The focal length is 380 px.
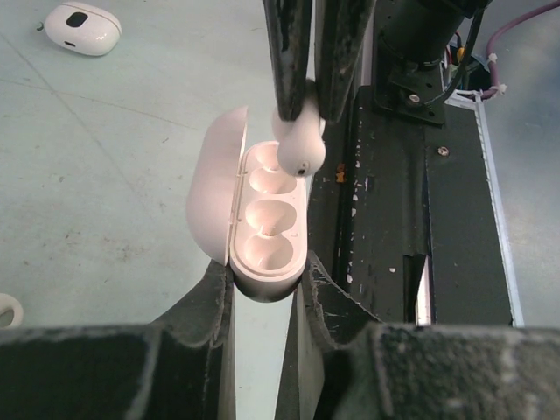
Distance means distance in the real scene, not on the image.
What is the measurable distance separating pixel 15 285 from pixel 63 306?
3.0 cm

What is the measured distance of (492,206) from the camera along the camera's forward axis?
1.006 ft

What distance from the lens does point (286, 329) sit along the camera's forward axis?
0.745 ft

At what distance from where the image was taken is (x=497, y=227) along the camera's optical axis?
29.7 centimetres

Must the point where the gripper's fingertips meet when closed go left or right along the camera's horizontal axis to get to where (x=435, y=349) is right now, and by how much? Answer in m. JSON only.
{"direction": "right", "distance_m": 0.016}

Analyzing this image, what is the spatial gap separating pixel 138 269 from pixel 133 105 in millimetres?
138

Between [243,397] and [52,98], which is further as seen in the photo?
[52,98]

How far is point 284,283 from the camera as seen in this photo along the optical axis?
0.363 ft

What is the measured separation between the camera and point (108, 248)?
0.758ft

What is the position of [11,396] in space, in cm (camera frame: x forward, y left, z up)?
(3.1, 2.2, -1.5)

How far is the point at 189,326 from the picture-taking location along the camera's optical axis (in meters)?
0.074

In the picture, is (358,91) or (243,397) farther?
(358,91)

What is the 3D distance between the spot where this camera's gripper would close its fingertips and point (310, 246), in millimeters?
118

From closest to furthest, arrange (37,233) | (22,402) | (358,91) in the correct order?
(22,402) < (37,233) < (358,91)

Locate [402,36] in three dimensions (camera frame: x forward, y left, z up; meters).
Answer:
(0.355, -0.116, 0.164)

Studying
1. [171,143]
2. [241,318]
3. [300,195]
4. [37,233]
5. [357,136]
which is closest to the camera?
[241,318]

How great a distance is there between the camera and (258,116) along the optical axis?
314mm

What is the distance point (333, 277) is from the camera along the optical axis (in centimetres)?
26.0

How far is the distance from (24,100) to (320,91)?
0.279m

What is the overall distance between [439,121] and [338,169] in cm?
11.0

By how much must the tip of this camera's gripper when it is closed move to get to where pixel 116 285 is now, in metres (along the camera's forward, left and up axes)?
(0.072, 0.094, -0.027)

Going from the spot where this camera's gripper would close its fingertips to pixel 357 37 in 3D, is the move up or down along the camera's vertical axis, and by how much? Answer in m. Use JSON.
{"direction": "up", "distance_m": 0.052}

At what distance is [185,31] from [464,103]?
0.915ft

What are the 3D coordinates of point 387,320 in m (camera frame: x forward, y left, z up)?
(0.241, -0.069, -0.071)

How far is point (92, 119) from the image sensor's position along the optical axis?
0.279 meters

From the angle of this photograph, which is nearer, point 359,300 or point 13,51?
point 359,300

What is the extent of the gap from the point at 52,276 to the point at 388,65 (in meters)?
0.329
